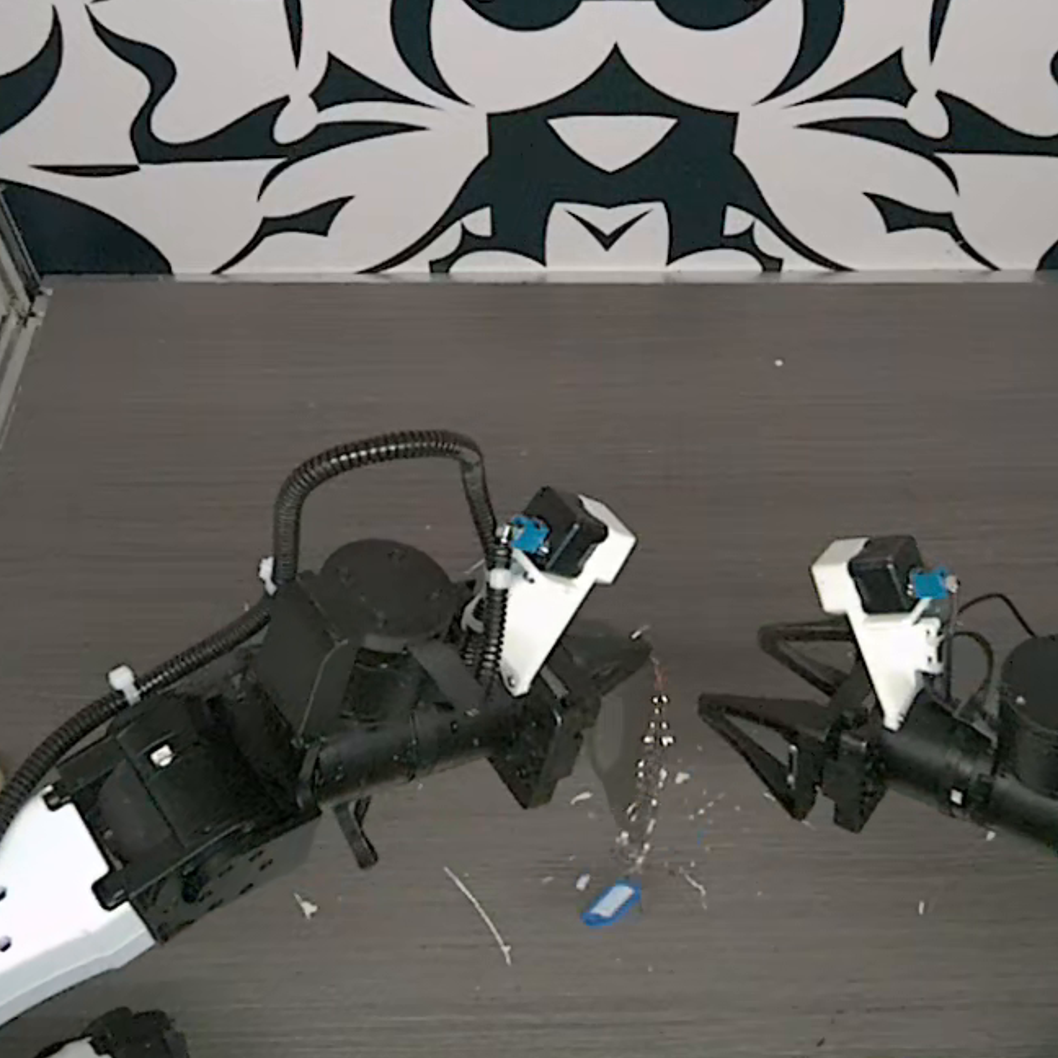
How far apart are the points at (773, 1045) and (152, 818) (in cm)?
50.1
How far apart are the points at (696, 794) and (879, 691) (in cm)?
32.0
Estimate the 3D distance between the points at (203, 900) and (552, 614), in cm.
21.1
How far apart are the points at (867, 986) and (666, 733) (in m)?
0.29
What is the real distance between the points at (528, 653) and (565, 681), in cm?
2.2
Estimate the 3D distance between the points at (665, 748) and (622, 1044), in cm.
24.9
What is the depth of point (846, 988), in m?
0.82
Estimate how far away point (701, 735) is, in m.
0.68
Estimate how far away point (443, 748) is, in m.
0.56
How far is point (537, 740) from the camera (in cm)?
57.3
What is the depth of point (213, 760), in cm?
49.7
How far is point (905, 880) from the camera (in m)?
0.86
